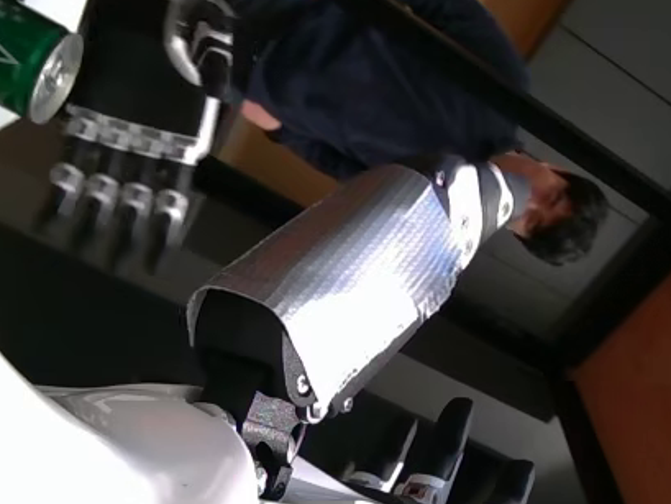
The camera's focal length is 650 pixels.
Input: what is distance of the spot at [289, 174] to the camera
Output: 257cm.
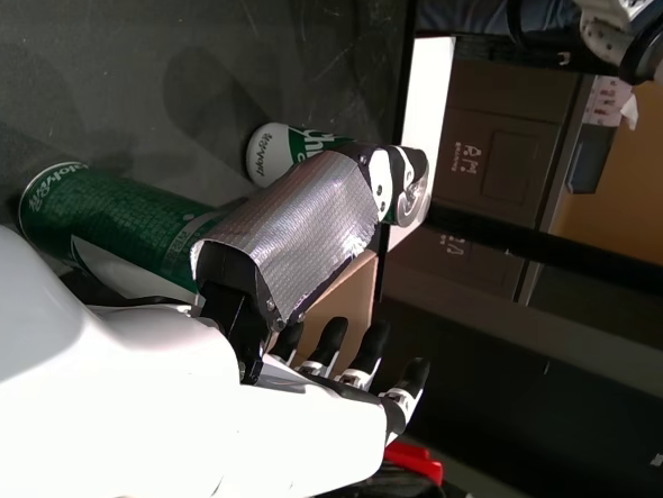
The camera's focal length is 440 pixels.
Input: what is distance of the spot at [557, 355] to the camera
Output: 217cm.
